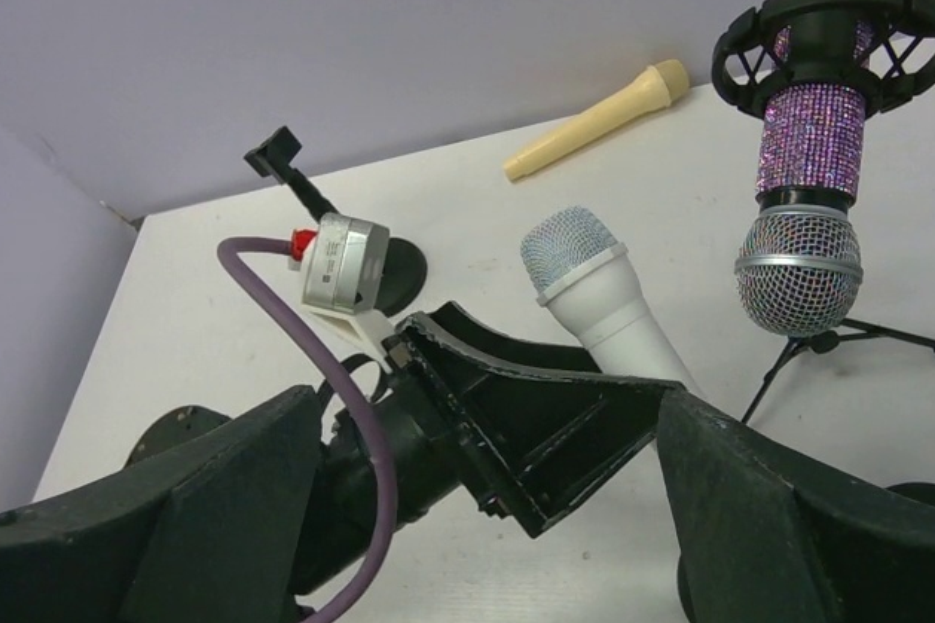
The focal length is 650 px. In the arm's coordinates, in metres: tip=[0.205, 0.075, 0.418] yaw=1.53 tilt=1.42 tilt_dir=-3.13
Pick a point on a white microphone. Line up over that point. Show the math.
White microphone: at (584, 278)
Where the gripper would land: (681, 610)
Offset right in the image ≈ 0.005 m (measured in the arm's xy plane; from this camera angle, the point appears left of the landing spot)
Offset up in the image ≈ 0.103 m
Image right, in the arm's axes = (cos(yaw), sin(yaw)) = (cos(1.53), sin(1.53)) = (0.041, 0.999)
Image up, in the arm's axes = (-sin(yaw), cos(yaw)) = (-0.999, 0.041)
Move = offset right · image right + offset up · image up = 0.005 · (0.041, 0.999) + 0.103 · (-0.999, 0.041) = (-0.103, 0.009) m
New position = tip + move = (0.205, 0.075) + (-0.103, 0.009) = (0.102, 0.084) m
Length of the move = √((-0.103)² + 0.009²) = 0.103 m
Lined up before the move (within 0.02 m)? 0.103 ≥ 0.02, so no
